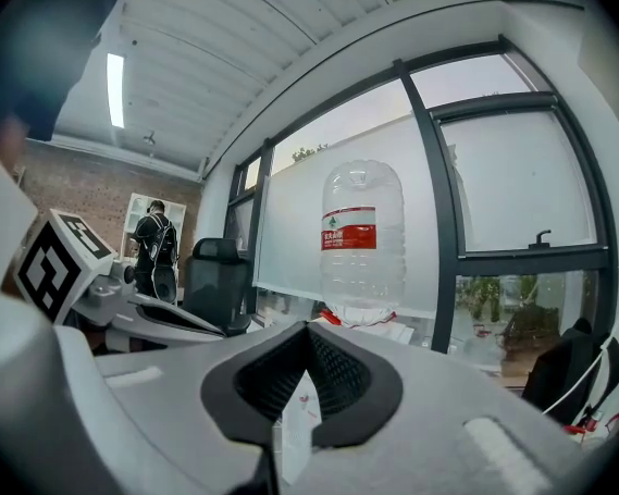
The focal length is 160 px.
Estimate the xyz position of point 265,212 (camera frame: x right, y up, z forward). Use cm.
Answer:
(-45.7, 36.6, 167.8)

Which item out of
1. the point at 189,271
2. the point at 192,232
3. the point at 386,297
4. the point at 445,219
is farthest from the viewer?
the point at 192,232

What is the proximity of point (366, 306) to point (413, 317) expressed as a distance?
571 millimetres

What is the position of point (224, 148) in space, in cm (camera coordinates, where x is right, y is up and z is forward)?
(-119.7, 139.7, 196.4)

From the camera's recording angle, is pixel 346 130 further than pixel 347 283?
Yes

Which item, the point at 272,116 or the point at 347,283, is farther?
the point at 272,116

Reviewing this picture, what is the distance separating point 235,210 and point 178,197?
1.311 metres

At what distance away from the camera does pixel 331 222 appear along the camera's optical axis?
1.348 feet

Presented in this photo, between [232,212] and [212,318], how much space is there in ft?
5.517

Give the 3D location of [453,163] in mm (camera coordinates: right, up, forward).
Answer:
(693, 400, 595)

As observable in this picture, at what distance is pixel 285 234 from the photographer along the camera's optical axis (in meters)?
1.428

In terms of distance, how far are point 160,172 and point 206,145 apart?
3.310 feet

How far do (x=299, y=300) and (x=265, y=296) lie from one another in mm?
461

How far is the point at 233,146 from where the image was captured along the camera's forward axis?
6.225 feet

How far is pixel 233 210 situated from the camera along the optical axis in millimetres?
2205

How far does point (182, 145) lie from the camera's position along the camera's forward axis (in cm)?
194.3

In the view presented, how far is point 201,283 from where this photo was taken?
0.967 metres

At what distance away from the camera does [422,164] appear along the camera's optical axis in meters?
0.725

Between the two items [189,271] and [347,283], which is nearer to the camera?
[347,283]

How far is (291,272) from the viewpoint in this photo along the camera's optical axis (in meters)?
1.336

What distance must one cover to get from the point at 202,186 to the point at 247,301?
2.406m

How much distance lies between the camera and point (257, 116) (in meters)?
1.460

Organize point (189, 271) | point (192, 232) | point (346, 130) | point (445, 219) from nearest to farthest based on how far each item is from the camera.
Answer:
point (445, 219) → point (189, 271) → point (346, 130) → point (192, 232)
